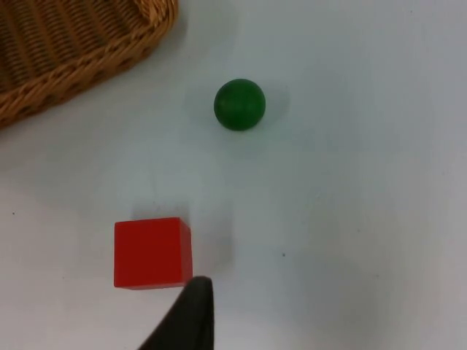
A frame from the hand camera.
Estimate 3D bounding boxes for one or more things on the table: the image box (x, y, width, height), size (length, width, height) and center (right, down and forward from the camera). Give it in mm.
green ball: [214, 79, 52, 52]; [41, 38, 39]; [6, -54, 379] mm

